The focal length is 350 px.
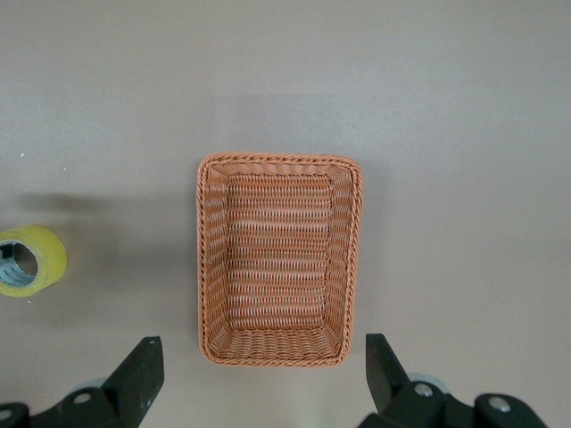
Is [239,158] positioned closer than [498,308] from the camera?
Yes

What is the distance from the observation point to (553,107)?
547 mm

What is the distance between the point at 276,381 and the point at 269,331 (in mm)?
101

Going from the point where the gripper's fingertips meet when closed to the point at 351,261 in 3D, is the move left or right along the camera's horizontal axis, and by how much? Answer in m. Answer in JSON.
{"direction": "right", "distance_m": 0.110}

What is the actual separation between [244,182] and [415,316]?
0.38 meters

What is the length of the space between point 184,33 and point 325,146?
0.28 m

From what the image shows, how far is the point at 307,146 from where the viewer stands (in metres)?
0.56

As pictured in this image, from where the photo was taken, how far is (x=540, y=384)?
2.081 feet

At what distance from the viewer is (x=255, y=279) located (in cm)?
59.4

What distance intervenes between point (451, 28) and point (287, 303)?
1.689 feet

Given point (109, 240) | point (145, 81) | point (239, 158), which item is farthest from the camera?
point (109, 240)

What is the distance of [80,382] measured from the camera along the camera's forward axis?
62.8 cm

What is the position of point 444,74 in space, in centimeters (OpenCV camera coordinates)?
(24.7, -22.2, 53.8)

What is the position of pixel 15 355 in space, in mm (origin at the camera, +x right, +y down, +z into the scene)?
(-492, 253, 620)

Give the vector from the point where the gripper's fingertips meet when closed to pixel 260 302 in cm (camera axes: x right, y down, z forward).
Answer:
(-3.5, 9.2, 43.8)

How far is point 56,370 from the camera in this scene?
625 millimetres

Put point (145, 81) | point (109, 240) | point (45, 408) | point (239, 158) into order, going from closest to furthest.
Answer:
point (239, 158)
point (145, 81)
point (109, 240)
point (45, 408)

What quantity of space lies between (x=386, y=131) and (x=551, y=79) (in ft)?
0.89

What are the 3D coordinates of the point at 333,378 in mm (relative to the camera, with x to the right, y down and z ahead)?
(84, 300, 631)

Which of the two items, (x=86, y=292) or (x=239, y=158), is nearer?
(x=239, y=158)

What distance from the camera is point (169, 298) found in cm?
60.2

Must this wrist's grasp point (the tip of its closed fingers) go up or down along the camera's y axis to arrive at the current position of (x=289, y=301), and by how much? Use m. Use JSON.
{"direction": "down", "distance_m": 0.091}

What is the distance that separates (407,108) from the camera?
547 mm

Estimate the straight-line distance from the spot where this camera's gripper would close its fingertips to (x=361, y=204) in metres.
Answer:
0.38

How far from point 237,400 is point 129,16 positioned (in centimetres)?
67.5

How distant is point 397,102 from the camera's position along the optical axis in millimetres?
546

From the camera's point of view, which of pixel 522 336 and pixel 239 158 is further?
pixel 522 336
